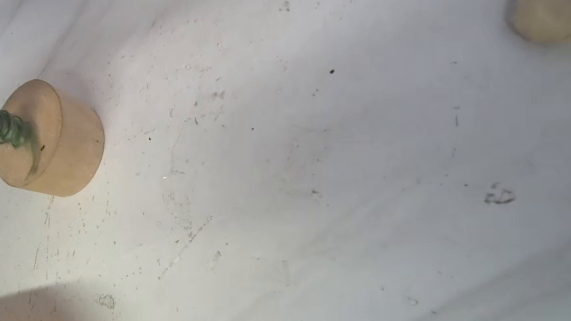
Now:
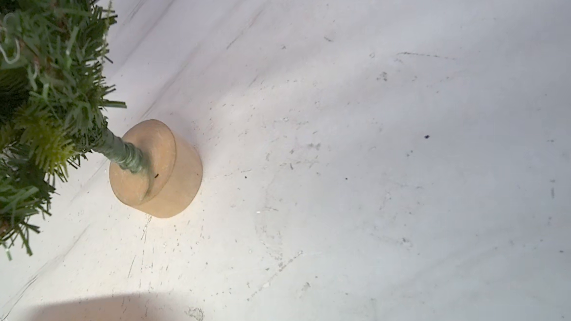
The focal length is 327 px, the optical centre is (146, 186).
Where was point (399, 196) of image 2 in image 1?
[306, 142]
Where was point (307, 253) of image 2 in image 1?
[217, 218]
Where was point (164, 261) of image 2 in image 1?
[70, 246]
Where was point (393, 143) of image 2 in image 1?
[298, 82]
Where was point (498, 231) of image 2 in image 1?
[405, 170]
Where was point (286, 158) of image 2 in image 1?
[191, 112]
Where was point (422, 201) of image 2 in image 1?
[329, 146]
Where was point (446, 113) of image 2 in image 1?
[350, 42]
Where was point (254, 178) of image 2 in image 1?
[158, 139]
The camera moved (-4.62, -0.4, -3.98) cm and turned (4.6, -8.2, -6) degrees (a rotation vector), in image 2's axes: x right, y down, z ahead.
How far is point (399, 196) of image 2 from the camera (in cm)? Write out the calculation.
Same point in image 1: (306, 142)
Lens distortion: small
With the camera's turn undone = (306, 142) rotated by (-4.6, 8.2, 6) degrees = (370, 187)
Shift in x = 370 − 399 = -29 px
Pixels from centre = 370 − 146 = 224 px
Depth = (focal length × move right − pixels from centre × move ahead) ÷ shift = (327 × (-4.62) − 224 × (-3.98)) ÷ (-29) = (-1510.74 − (-891.52)) ÷ (-29) = -619.22 ÷ (-29) = 21.4 cm
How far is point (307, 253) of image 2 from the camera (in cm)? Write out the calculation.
Same point in image 1: (217, 218)
Lens distortion: small
With the camera's turn undone = (217, 218) rotated by (-4.6, 8.2, 6) degrees = (264, 257)
Shift in x = 264 − 307 = -43 px
Pixels from centre = 264 − 146 = 118 px
Depth = (focal length × move right − pixels from centre × move ahead) ÷ shift = (327 × (-4.62) − 118 × (-3.98)) ÷ (-43) = (-1510.74 − (-469.64)) ÷ (-43) = -1041.1 ÷ (-43) = 24.2 cm
